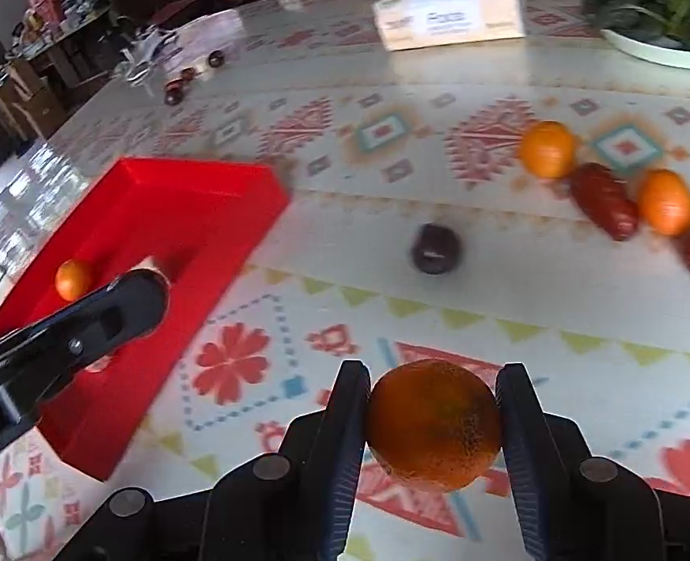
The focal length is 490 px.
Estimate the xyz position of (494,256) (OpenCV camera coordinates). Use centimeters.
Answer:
(7.9, -1.2, 25.1)

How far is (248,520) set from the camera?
70mm

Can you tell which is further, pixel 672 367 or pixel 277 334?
pixel 277 334

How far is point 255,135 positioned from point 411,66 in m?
0.162

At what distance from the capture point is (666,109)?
10.62 inches

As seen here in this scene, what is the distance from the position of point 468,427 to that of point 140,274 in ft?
0.405

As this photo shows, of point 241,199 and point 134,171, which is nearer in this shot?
point 241,199

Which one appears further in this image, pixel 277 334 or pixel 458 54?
pixel 458 54

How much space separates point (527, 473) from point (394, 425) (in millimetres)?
34

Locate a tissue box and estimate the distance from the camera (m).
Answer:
(447,4), 0.387 m

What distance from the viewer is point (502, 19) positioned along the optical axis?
1.246 feet

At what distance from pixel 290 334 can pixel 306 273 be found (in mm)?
44

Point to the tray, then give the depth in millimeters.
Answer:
[198, 186], 400 millimeters

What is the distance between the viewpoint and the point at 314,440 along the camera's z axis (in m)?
0.094

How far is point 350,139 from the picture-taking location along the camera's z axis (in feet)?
1.229

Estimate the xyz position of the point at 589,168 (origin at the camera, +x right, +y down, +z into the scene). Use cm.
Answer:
(12.7, -5.9, 22.7)

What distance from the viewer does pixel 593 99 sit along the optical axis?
0.996 feet

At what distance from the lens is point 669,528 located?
5.9 cm

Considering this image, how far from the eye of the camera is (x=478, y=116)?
1.103ft
